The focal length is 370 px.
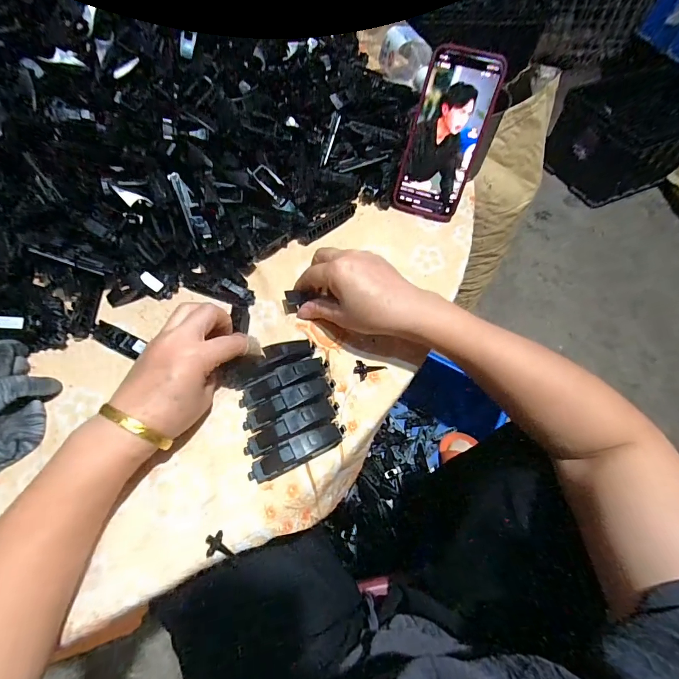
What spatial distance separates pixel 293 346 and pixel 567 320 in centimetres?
121.0

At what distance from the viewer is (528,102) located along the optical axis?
770 millimetres

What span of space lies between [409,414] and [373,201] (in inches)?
30.38

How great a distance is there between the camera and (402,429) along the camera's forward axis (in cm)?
106.6

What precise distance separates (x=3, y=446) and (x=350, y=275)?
301 mm

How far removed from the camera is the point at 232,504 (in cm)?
28.2

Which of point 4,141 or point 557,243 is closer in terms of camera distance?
point 4,141

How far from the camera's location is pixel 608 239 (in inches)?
51.44

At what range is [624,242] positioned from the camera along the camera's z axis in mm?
1285

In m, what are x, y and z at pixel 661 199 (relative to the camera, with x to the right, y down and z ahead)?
(1.141, -0.496, 1.296)

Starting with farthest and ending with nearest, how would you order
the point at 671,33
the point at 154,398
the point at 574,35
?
the point at 574,35
the point at 671,33
the point at 154,398

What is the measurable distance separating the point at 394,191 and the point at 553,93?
600mm

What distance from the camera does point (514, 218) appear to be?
2.999 feet

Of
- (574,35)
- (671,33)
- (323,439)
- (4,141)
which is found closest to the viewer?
(323,439)

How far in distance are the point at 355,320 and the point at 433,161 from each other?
0.747ft

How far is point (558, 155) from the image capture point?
4.569 ft

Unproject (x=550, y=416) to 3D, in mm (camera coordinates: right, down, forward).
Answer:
(173, 63, 299)

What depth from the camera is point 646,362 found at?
1173 millimetres

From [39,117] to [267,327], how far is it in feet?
0.904

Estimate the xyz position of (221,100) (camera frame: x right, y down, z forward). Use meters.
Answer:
(-0.124, -0.250, 0.382)

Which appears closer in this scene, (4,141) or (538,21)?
(4,141)

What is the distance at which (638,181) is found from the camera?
4.190ft

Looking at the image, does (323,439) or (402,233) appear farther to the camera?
(402,233)
